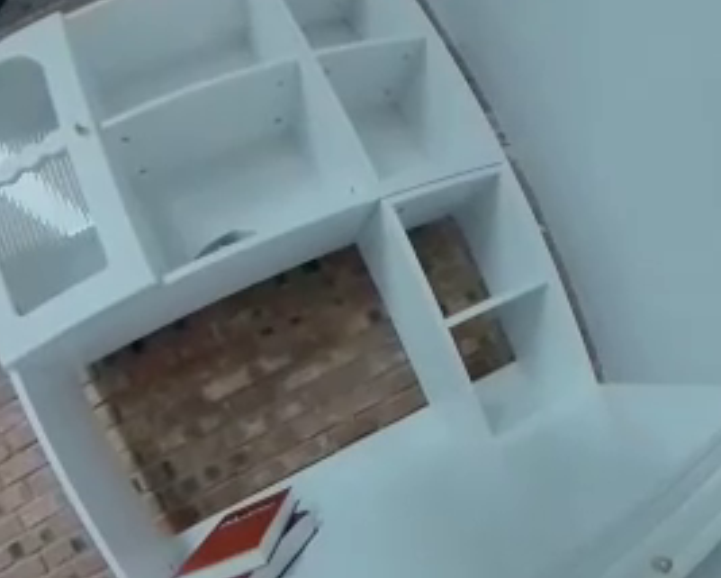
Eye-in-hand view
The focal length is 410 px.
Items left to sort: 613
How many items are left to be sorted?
613 items
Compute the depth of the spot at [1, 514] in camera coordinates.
702 mm
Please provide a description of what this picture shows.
The picture shows a tilted view of a white shelving unit with open compartments in front of a brick-patterned surface, with a red-covered book lying on the white surface at the bottom.
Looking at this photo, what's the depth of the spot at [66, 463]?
543 mm
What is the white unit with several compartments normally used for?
It is normally used for storing and displaying items.
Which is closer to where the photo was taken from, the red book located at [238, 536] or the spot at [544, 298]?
the red book located at [238, 536]
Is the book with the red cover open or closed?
The book with the red cover is closed.
